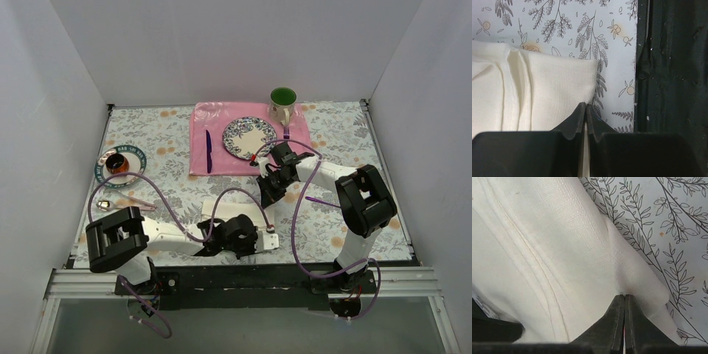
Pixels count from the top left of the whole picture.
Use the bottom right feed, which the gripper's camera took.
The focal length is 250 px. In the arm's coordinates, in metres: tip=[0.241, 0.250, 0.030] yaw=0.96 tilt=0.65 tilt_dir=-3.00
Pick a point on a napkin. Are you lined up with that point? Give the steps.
Napkin: pixel (590, 253)
Spot straight below the gripper: (637, 289)
Gap right in the picture ≈ -0.024 m
Gap up in the picture ≈ 0.024 m
Picture right, in the arm's axes = (cos(yaw), sin(yaw)) = (cos(0.96), sin(0.96)) = (0.574, 0.819)
Picture up, in the arm's axes = (-sin(yaw), cos(yaw)) = (-0.819, 0.574)
Move = gap right × picture right + gap up × picture up = -0.024 × (0.574, 0.819) + 0.024 × (-0.819, 0.574) = (-0.033, -0.006) m
Target = tip + move = (0.241, 0.250) + (-0.033, -0.006) = (0.208, 0.244) m
Length of the move = √((-0.033)² + (-0.006)²) = 0.034 m
Lined up (within 0.02 m)? 0.034 ≥ 0.02, so no
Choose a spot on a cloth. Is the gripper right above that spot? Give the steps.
Cloth: pixel (517, 227)
Spot straight below the gripper: (637, 289)
Gap right in the picture ≈ -0.088 m
Gap up in the picture ≈ 0.032 m
Picture right, in the arm's axes = (cos(yaw), sin(yaw)) = (cos(0.96), sin(0.96)) = (0.574, 0.819)
Picture up, in the arm's axes = (-sin(yaw), cos(yaw)) = (-0.819, 0.574)
Move = gap right × picture right + gap up × picture up = -0.088 × (0.574, 0.819) + 0.032 × (-0.819, 0.574) = (-0.077, -0.054) m
Target = tip + move = (0.241, 0.250) + (-0.077, -0.054) = (0.164, 0.196) m
Length of the move = √((-0.077)² + (-0.054)²) = 0.094 m
Lined up (within 0.02 m)? 0.094 ≥ 0.02, so no
